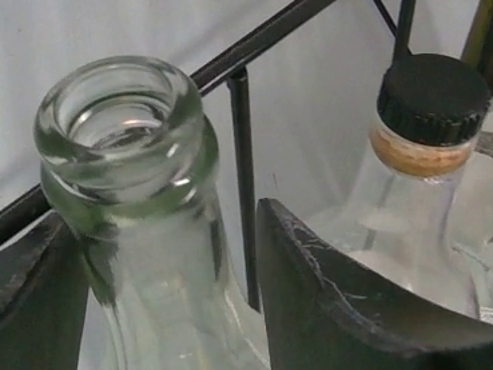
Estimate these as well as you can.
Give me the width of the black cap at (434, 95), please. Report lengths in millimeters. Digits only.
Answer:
26
